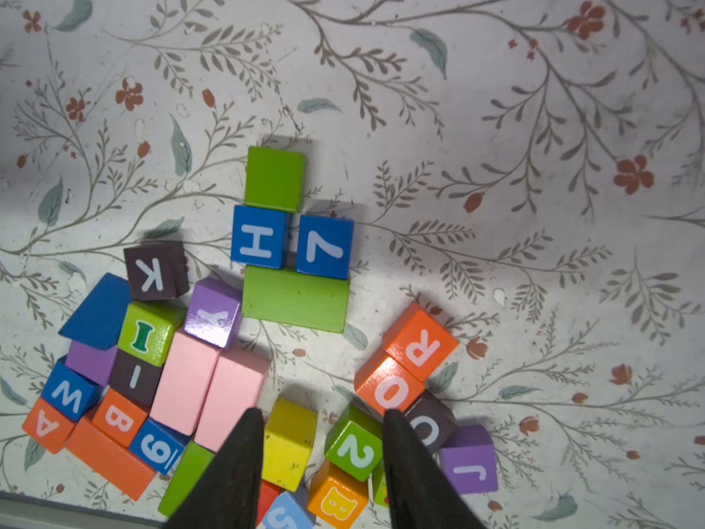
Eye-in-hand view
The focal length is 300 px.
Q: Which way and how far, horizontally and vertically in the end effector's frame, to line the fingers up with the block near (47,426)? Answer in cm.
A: To center the block near (47,426) on the tool axis, the gripper moves 18.5 cm left and 9.3 cm down.
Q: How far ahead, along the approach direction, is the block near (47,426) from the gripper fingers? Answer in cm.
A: The forward offset of the block near (47,426) from the gripper's fingertips along the gripper's axis is 6.7 cm.
